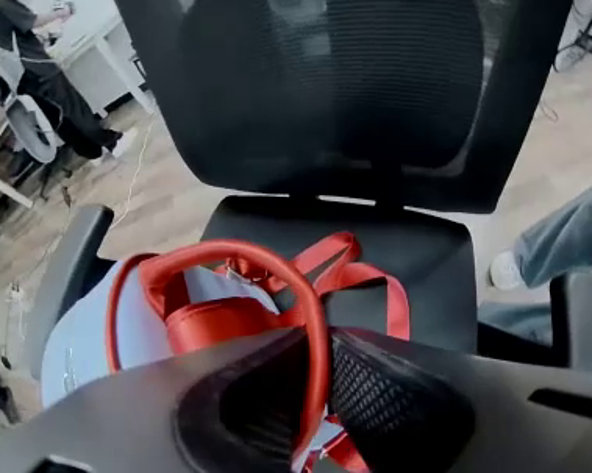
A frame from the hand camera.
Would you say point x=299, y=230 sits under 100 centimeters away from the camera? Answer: yes
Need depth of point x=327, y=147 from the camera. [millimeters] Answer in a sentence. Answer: The range from the camera to point x=327, y=147 is 273 millimeters.
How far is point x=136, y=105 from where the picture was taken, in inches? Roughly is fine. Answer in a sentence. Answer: In camera coordinates, point x=136, y=105 has a depth of 71 inches.
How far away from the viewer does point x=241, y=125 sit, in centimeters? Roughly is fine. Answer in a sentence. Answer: From where the picture was taken, point x=241, y=125 is about 28 centimeters away.
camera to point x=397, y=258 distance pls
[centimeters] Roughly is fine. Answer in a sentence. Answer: The range from the camera to point x=397, y=258 is 35 centimeters.
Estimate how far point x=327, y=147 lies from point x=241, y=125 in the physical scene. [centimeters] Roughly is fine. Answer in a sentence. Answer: As the crow flies, point x=241, y=125 to point x=327, y=147 is 11 centimeters.
